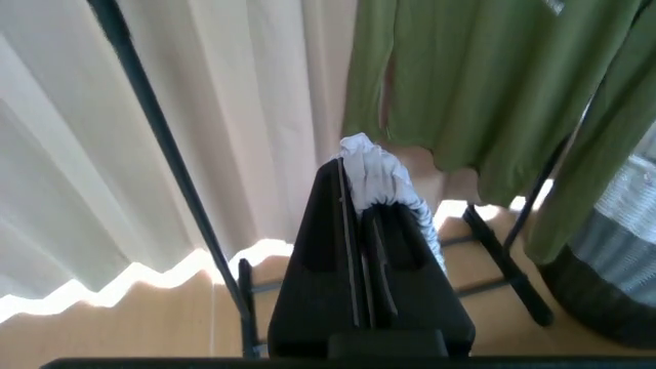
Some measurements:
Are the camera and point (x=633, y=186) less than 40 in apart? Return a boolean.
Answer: True
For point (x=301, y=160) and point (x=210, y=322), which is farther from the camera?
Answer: Point (x=210, y=322).
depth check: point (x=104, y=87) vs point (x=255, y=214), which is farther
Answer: Point (x=255, y=214).
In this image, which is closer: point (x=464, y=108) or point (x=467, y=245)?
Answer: Point (x=464, y=108).
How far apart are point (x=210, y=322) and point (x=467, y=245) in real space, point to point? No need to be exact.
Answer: 31 in.
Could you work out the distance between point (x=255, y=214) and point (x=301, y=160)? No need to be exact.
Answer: 13 in.
